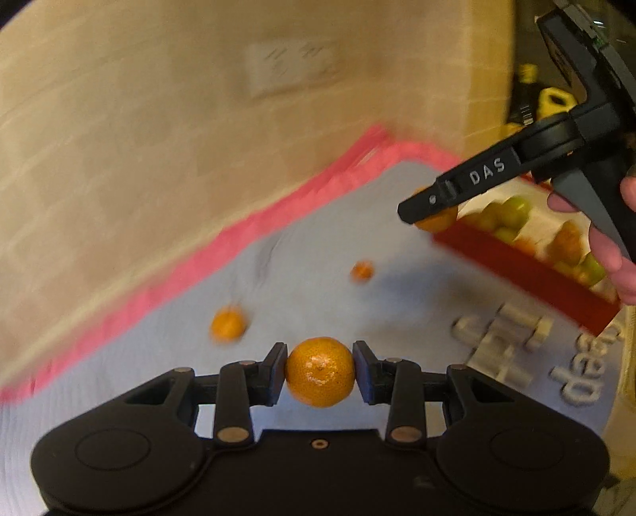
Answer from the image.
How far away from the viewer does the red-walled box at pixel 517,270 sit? around 32.9 centimetres
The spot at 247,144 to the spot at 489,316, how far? around 43.3 centimetres
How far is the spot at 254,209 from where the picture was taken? around 49.7 centimetres
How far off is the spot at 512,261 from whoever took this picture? around 32.8 centimetres
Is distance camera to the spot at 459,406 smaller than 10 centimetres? yes
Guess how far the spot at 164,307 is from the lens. around 37.6 centimetres
